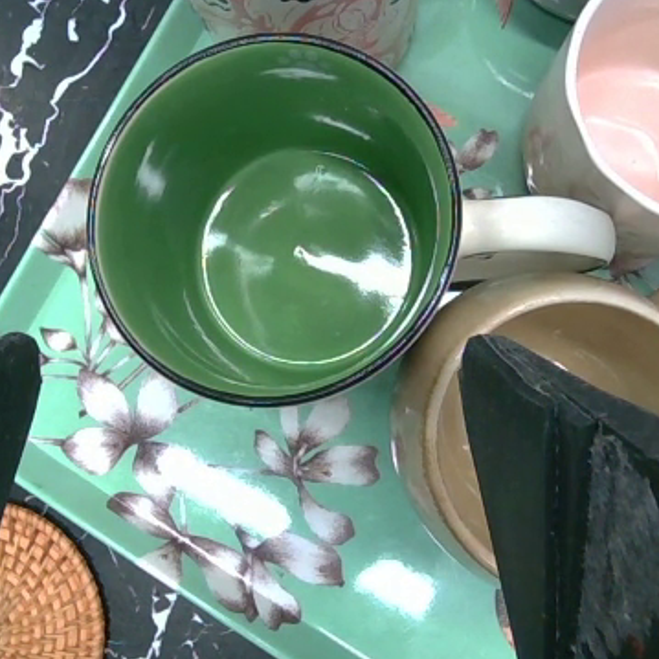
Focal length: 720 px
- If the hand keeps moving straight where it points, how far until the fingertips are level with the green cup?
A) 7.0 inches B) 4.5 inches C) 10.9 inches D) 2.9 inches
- B)
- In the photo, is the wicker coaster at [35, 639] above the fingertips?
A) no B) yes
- A)
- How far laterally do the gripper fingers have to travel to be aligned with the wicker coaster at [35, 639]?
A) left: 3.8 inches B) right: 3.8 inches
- A)
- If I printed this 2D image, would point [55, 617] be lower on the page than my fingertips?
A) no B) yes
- B)
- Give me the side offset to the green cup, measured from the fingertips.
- Right: 0.3 inches.
